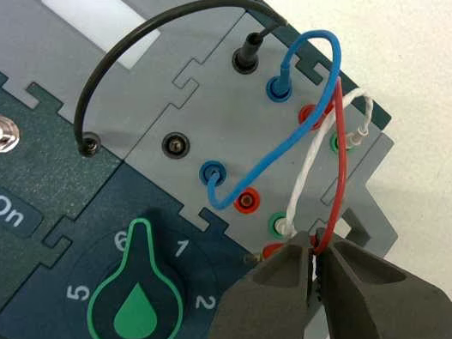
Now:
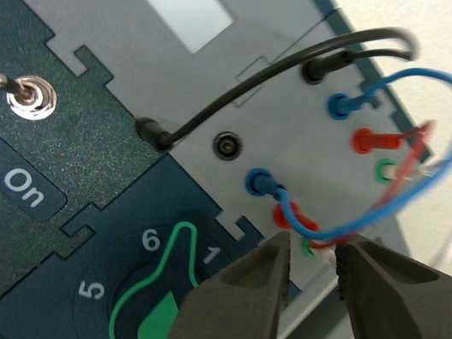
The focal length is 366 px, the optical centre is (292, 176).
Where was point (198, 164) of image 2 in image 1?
[152, 166]
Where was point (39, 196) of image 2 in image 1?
[19, 216]
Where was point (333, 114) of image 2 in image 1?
[272, 97]
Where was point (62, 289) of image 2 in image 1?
[52, 295]
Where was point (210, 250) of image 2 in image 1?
[180, 243]
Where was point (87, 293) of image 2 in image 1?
[75, 296]
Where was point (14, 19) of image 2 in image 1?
out of view
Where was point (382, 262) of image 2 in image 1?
on the gripper
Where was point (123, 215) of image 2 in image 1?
[93, 223]
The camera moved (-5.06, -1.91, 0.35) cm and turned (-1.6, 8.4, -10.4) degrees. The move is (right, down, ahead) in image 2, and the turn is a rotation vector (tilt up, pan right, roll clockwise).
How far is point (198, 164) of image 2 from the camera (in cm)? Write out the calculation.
Match in image 1: (152, 166)
Lens distortion: small
Without the rotation = (152, 166) rotated by (1.6, -8.4, 10.4) degrees = (92, 123)
Shift in x = 92 - 198 = -106 px
Pixels from centre = 92 - 292 = -200 px
Depth = (focal length * move right - pixels from centre * move ahead) / shift = (366 * (-5.06) - (-200) * 0.35) / (-106) = (-1851.96 - (-70)) / (-106) = -1781.96 / (-106) = 16.8 cm
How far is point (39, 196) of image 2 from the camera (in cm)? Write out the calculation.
Match in image 1: (19, 216)
Lens distortion: small
Without the rotation = (19, 216) rotated by (1.6, -8.4, 10.4) degrees = (-77, 149)
Shift in x = -77 - 39 = -116 px
Pixels from centre = -77 - 292 = -369 px
Depth = (focal length * move right - pixels from centre * move ahead) / shift = (366 * (-5.06) - (-369) * 0.35) / (-116) = (-1851.96 - (-129.15)) / (-116) = -1722.81 / (-116) = 14.9 cm
